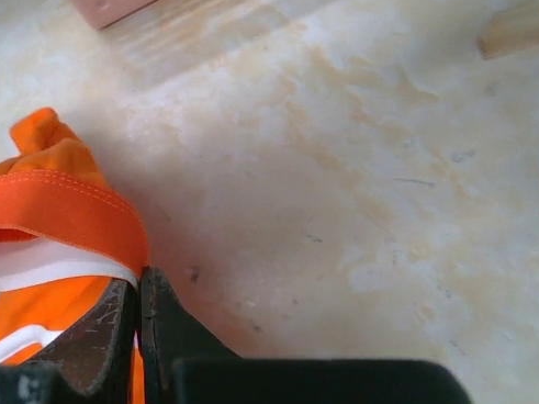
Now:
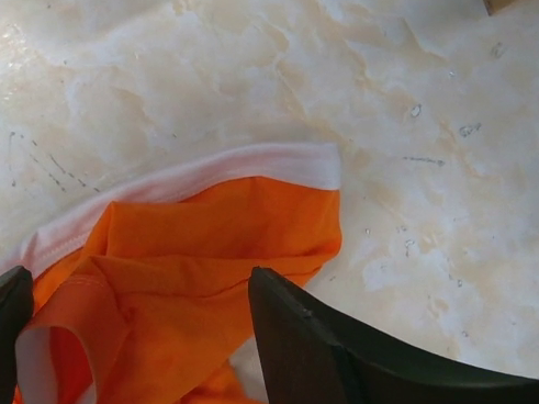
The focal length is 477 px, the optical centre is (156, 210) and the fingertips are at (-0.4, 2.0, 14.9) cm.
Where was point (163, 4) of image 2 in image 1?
[201, 64]
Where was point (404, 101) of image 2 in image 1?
[397, 132]
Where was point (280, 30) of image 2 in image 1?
[290, 78]
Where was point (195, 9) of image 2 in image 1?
[225, 66]
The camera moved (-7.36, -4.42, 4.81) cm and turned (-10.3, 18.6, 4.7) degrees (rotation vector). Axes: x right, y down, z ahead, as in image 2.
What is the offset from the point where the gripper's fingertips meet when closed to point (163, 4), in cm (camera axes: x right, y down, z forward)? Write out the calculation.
Match in image 1: (201, 64)
Lens distortion: small
With the camera's turn undone = (201, 64) rotated by (10.3, -18.6, -4.7) degrees = (24, -40)
Parallax in x = 24 − 163 = -139 px
Pixels from centre = 24 − 156 = -132 px
Depth = (focal length × move right − pixels from centre × move ahead) ÷ parallax = (477 × (-7.36) − (-132) × 4.81) ÷ (-139) = (-3510.72 − (-634.92)) ÷ (-139) = -2875.8 ÷ (-139) = 20.7 cm
Right of the camera = (x − centre x) × depth ÷ focal length = (163 − 156) × 20.7 ÷ 477 = 0.3 cm
Down from the camera = (y − centre y) × depth ÷ focal length = (4 − 210) × 20.7 ÷ 477 = -8.9 cm
From the fingertips = (right, down, depth) − fingertips = (0.3, -8.9, 20.7) − (-0.4, 2.0, 14.9) = (0.7, -10.9, 5.8) cm
Would closing now pinch that exact spot? no
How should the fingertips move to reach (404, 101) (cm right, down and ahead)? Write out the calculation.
Match in image 1: (397, 132)
Lens distortion: small
With the camera's turn undone = (397, 132) rotated by (10.3, -18.6, -4.7) degrees = (221, 40)
Parallax in x = 221 − 404 = -183 px
Pixels from centre = 221 − 156 = 65 px
Depth = (focal length × move right − pixels from centre × move ahead) ÷ parallax = (477 × (-7.36) − 65 × 4.81) ÷ (-183) = (-3510.72 − 312.65) ÷ (-183) = -3823.37 ÷ (-183) = 20.9 cm
Right of the camera = (x − centre x) × depth ÷ focal length = (404 − 156) × 20.9 ÷ 477 = 10.9 cm
Down from the camera = (y − centre y) × depth ÷ focal length = (101 − 210) × 20.9 ÷ 477 = -4.8 cm
From the fingertips = (right, down, depth) − fingertips = (10.9, -4.8, 20.9) − (-0.4, 2.0, 14.9) = (11.3, -6.8, 6.0) cm
Would closing now pinch that exact spot? no
